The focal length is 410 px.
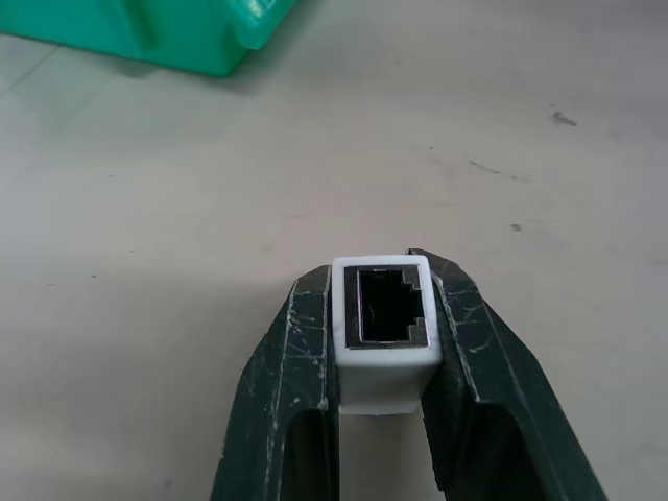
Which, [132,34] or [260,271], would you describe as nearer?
[260,271]

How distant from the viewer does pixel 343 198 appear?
12.4cm

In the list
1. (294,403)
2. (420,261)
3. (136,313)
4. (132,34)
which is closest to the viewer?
(294,403)

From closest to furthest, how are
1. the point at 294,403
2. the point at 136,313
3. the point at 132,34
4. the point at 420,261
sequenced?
1. the point at 294,403
2. the point at 420,261
3. the point at 136,313
4. the point at 132,34

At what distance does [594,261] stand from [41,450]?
14.0cm

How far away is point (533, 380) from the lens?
0.060 m

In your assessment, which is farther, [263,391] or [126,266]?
[126,266]

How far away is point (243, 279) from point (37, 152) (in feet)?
0.307

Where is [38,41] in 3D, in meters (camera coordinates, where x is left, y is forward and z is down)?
(0.127, 0.177, -0.091)

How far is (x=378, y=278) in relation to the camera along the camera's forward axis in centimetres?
7.9

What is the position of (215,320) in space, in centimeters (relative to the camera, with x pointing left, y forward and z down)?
(2.9, 10.3, 1.7)

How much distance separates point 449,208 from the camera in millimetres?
122

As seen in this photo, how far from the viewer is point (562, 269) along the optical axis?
11.0 cm

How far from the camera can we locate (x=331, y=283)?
0.080 meters

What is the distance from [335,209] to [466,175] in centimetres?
4.2

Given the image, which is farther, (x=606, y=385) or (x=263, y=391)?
(x=606, y=385)

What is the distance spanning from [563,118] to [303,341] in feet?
0.409

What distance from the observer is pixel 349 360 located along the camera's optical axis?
0.068m

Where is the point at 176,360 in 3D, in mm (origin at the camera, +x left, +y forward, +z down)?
(36, 97, 25)

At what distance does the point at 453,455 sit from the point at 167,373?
6.4 cm

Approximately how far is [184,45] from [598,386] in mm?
162

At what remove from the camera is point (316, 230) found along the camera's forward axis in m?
0.118

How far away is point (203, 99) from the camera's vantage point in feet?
0.497
